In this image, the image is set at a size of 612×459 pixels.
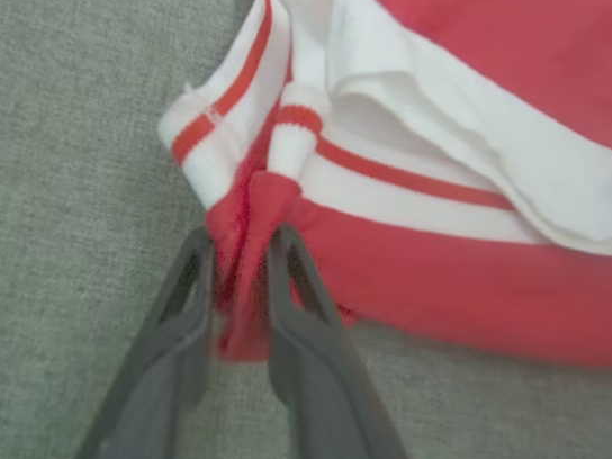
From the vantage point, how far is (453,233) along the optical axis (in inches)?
5.86

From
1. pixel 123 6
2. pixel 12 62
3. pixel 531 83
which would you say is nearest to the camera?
pixel 12 62

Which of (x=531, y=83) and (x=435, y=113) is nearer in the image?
(x=435, y=113)

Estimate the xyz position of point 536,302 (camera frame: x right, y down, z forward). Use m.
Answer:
(0.063, 0.020, 0.159)

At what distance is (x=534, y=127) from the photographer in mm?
167

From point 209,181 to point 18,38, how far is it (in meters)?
0.067

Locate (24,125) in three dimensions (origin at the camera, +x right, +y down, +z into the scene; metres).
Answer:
(-0.064, -0.024, 0.117)

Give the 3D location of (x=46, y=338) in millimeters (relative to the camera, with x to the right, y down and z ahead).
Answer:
(-50, 21, 101)

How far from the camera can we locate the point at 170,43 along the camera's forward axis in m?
0.147

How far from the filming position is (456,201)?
150 millimetres

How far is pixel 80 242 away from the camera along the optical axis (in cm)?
11.1

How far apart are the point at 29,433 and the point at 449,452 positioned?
0.093m

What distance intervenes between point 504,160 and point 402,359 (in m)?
0.060

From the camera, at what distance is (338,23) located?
130 millimetres

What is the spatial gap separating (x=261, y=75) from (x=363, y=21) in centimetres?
2.7

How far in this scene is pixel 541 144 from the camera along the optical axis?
0.165 meters

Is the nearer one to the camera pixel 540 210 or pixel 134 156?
pixel 134 156

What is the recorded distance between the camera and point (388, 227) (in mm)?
141

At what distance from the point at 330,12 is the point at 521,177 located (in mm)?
68

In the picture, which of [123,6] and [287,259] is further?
[123,6]

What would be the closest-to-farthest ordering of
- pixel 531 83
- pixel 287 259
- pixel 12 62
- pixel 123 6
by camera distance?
pixel 287 259 < pixel 12 62 < pixel 123 6 < pixel 531 83

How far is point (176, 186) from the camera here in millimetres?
127

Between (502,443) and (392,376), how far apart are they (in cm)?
3.4
